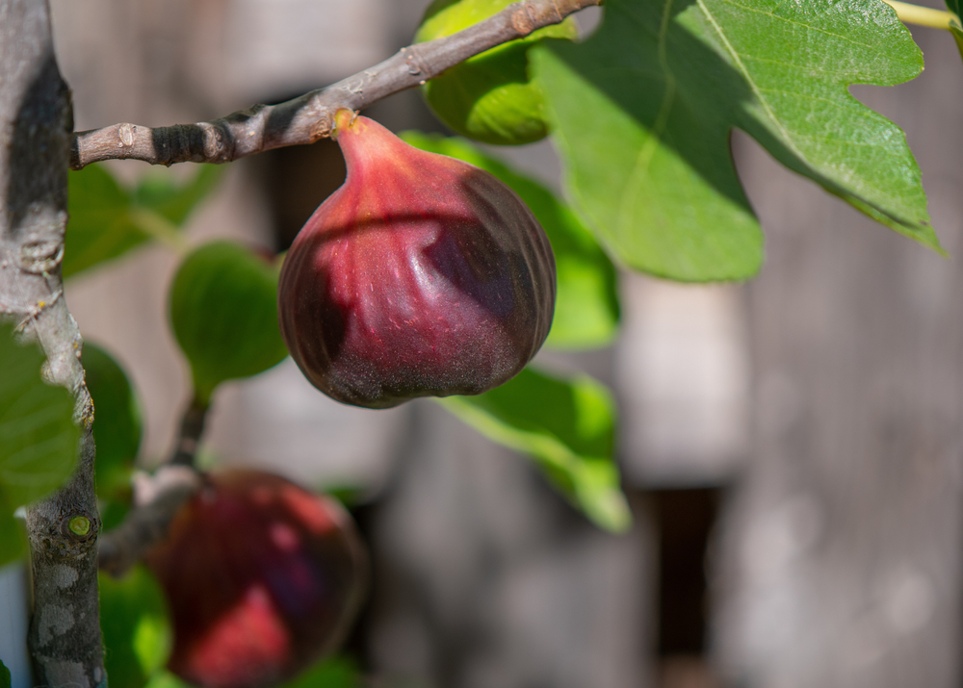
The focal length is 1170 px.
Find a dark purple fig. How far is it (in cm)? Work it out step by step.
Pixel: (414, 277)
Endpoints: (290, 251), (553, 309)
Size in pixels = √((553 - 290)² + (309 - 251)²) = 269 px
True size ≈ 4.2 cm
Distance from the camera = focal length × true size / size in pixels = 1170 × 4.2 / 269 = 18.3 cm
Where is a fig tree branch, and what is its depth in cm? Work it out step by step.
Pixel: (157, 498)
Endpoints: (113, 575), (209, 406)
Size in pixels = √((209 - 113)² + (575 - 406)²) = 194 px
True size ≈ 4.0 cm
Distance from the camera = focal length × true size / size in pixels = 1170 × 4.0 / 194 = 24.1 cm
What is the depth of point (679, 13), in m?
0.19
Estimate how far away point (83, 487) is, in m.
0.17
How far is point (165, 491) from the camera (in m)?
0.24
